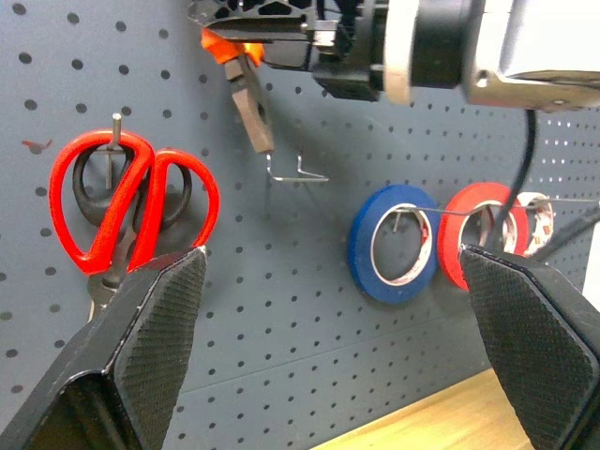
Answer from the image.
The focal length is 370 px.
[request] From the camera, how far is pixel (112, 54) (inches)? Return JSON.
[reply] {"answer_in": 8.5}
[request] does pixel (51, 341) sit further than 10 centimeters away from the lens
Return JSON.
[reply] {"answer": true}
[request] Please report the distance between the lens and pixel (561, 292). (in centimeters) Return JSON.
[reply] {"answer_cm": 7.2}
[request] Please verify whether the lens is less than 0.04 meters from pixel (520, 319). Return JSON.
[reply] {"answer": false}
